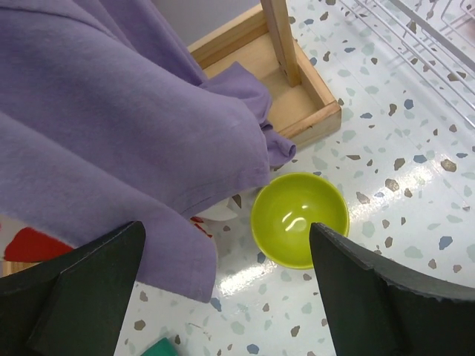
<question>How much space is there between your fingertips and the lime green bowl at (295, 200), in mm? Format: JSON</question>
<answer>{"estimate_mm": 233}</answer>
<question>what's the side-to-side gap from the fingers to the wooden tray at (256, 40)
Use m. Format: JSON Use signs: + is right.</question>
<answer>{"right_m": 0.036}</answer>
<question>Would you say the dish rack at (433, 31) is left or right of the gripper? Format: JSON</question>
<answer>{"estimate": "right"}</answer>
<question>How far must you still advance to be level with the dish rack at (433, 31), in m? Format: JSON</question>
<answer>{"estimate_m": 0.235}</answer>
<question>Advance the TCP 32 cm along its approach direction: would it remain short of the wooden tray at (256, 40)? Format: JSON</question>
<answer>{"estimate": true}</answer>
